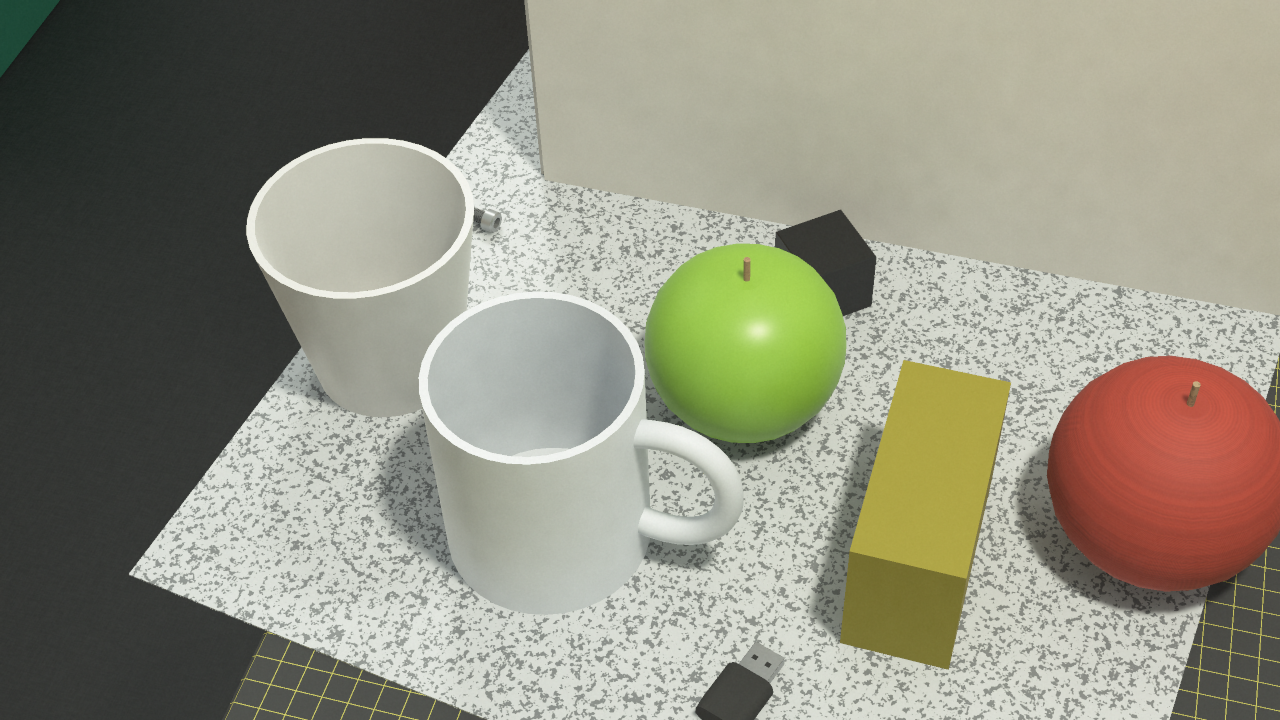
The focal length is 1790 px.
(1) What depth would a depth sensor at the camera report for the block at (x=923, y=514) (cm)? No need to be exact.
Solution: The block at (x=923, y=514) sits about 59 centimetres away.
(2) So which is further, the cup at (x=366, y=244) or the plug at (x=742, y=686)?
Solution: The cup sits farther back.
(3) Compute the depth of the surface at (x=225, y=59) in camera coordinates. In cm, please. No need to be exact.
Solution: Somewhere near 202 centimetres.
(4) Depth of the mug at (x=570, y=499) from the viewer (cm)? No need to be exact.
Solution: Depth: 59 centimetres.
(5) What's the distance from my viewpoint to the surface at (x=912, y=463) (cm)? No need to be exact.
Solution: The camera is 61 centimetres from the surface at (x=912, y=463).
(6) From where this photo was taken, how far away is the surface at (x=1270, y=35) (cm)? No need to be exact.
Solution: Its depth is about 62 centimetres.
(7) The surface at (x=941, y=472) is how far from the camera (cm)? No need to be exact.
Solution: 60 centimetres.
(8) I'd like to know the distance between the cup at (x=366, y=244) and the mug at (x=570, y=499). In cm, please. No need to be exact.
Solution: ~18 centimetres
